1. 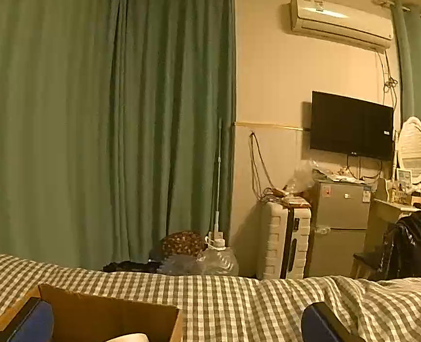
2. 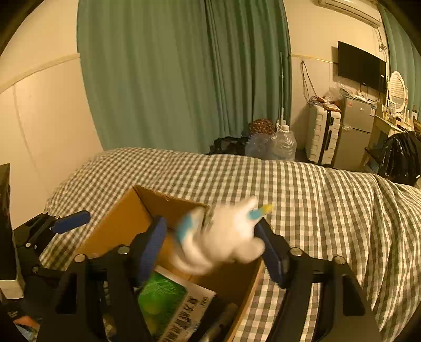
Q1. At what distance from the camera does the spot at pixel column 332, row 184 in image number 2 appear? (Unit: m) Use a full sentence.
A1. The spot at pixel column 332, row 184 in image number 2 sits 0.30 metres from the camera.

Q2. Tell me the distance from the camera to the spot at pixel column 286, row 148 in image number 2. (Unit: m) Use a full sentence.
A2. Measured from the camera, the spot at pixel column 286, row 148 in image number 2 is 1.29 metres away.

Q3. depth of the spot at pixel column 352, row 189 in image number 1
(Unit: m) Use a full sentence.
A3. The image puts the spot at pixel column 352, row 189 in image number 1 at a depth of 1.82 metres.

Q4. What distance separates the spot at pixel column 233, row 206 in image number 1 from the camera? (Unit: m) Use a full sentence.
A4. In camera coordinates, the spot at pixel column 233, row 206 in image number 1 has a depth of 2.26 metres.

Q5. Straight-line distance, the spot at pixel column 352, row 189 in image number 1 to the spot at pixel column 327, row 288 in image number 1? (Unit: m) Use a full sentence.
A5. As the crow flies, the spot at pixel column 352, row 189 in image number 1 to the spot at pixel column 327, row 288 in image number 1 is 1.48 metres.

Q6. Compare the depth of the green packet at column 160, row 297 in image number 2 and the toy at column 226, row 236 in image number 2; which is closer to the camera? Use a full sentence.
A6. Between the green packet at column 160, row 297 in image number 2 and the toy at column 226, row 236 in image number 2, the lens is nearest to the toy.

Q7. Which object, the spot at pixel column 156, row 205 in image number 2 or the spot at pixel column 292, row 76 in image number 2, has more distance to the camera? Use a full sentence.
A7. Between the spot at pixel column 156, row 205 in image number 2 and the spot at pixel column 292, row 76 in image number 2, the object deeper in the scene is the spot at pixel column 292, row 76 in image number 2.

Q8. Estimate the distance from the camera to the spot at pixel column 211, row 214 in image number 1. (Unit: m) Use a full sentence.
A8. The estimated depth of the spot at pixel column 211, row 214 in image number 1 from the camera is 2.32 metres.

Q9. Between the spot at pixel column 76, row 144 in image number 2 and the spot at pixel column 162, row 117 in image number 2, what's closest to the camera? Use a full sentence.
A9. Of the spot at pixel column 76, row 144 in image number 2 and the spot at pixel column 162, row 117 in image number 2, the camera is closer to the spot at pixel column 76, row 144 in image number 2.

